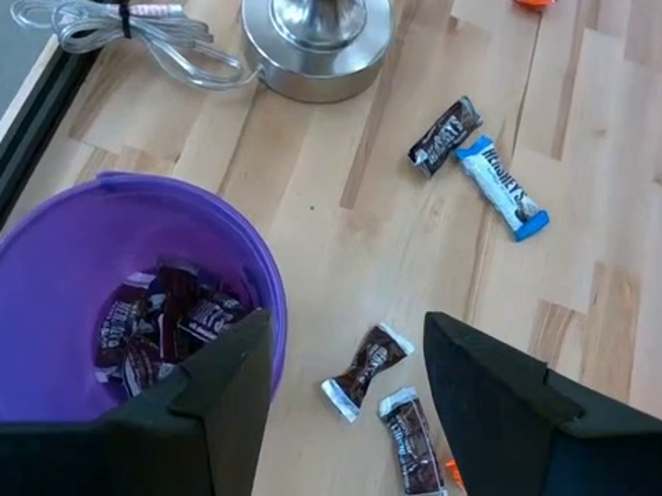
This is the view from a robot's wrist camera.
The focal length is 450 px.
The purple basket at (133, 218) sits 25.7 centimeters from the camera.
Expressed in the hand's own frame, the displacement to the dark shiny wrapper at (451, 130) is 10.7 centimeters to the right, 2.4 centimeters up and 28.7 centimeters forward.
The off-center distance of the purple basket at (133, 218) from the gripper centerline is 11.3 centimeters to the left.
